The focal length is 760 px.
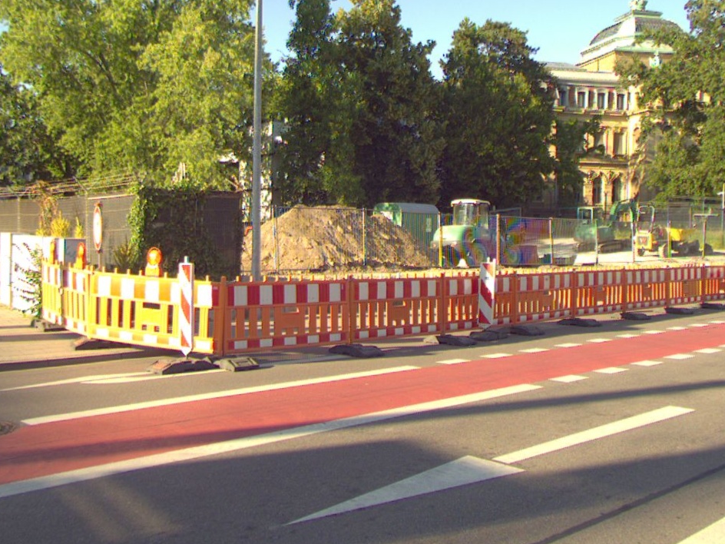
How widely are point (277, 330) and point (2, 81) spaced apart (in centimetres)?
4299

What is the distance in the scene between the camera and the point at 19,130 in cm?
4456

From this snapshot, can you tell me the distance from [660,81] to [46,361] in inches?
2976

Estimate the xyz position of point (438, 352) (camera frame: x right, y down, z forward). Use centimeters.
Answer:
(106, 109, 1102)

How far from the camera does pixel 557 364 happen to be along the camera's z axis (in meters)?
10.0

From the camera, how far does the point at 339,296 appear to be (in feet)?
36.3

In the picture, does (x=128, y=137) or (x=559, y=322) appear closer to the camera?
(x=559, y=322)

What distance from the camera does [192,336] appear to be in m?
9.96

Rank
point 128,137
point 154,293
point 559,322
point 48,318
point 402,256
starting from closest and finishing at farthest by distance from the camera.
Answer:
1. point 154,293
2. point 48,318
3. point 559,322
4. point 402,256
5. point 128,137

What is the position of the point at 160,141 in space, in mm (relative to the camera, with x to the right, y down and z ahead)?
(-11261, -6966, 41341)

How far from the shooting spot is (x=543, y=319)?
1614 cm

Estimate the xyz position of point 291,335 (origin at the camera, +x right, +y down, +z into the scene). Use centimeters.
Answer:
(-99, 83, 1051)

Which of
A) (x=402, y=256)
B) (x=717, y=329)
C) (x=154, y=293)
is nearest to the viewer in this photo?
(x=154, y=293)

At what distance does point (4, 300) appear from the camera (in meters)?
14.7

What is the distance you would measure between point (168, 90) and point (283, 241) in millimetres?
15766

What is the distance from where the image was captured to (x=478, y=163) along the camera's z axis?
5285 centimetres

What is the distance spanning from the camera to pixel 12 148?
157 feet

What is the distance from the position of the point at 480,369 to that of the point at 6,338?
667 cm

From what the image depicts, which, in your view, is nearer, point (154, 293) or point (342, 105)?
point (154, 293)

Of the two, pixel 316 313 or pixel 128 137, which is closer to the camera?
pixel 316 313

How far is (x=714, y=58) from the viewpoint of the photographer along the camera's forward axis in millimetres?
66740

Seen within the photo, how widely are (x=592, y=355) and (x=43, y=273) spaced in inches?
334

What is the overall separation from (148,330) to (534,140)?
43.9 metres
